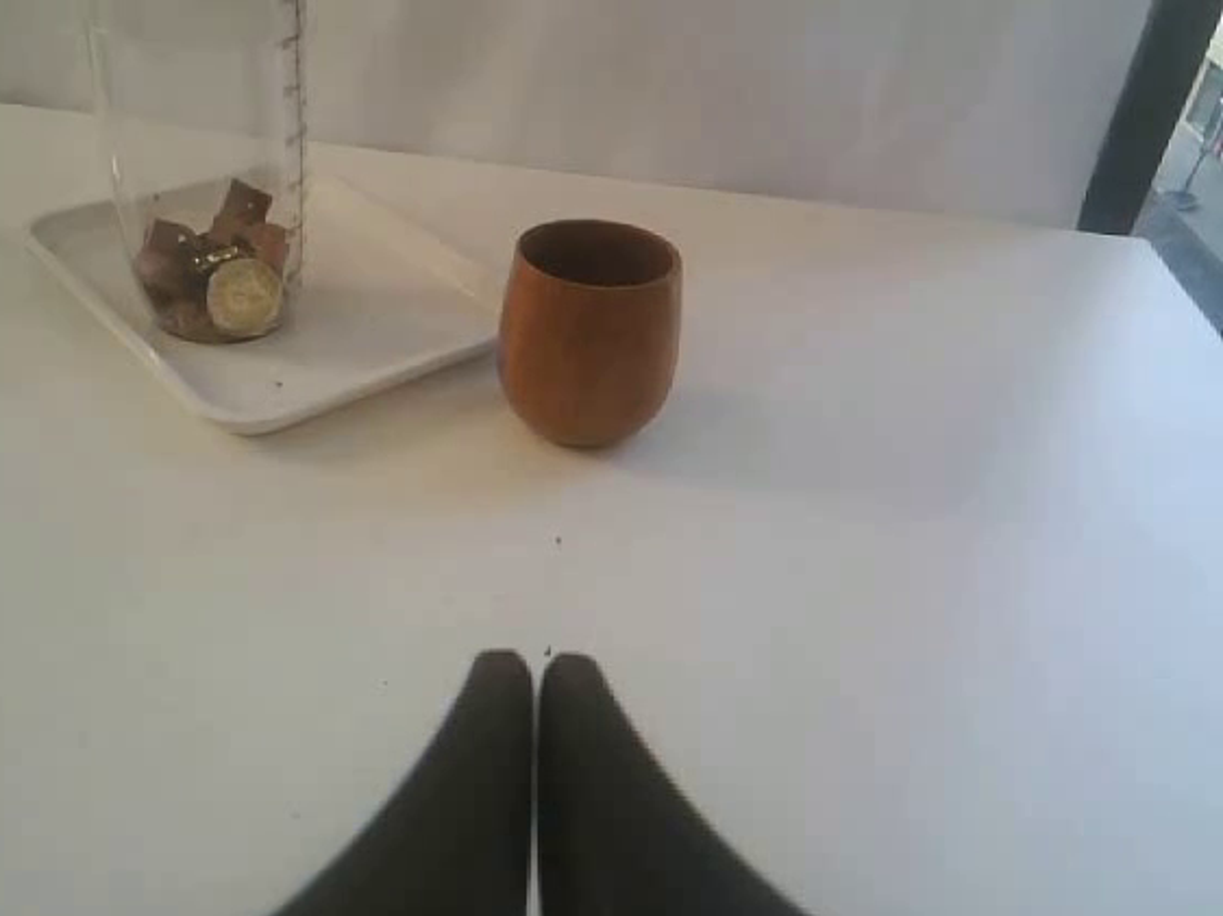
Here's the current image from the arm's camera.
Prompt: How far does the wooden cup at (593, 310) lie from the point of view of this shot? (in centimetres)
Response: That's 40 centimetres.

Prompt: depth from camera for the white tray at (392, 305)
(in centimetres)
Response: 54 centimetres.

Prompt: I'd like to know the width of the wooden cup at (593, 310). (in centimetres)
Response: Just about 7 centimetres.

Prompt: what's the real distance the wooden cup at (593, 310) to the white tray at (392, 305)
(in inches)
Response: About 7 inches.

